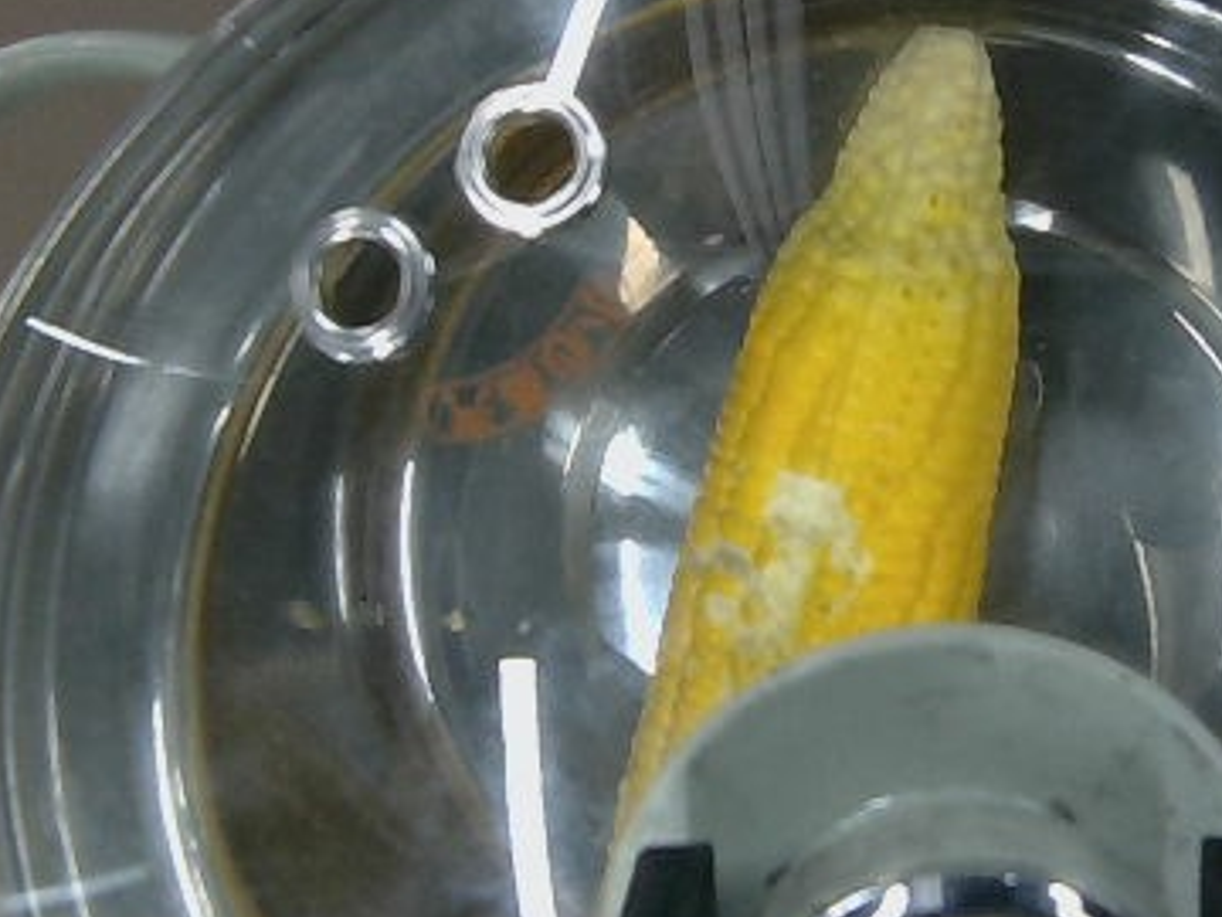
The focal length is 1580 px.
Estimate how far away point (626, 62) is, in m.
0.20
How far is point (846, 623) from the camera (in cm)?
23.2
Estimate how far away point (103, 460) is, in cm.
20.0
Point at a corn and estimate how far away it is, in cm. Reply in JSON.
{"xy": [850, 483], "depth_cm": 23.0}
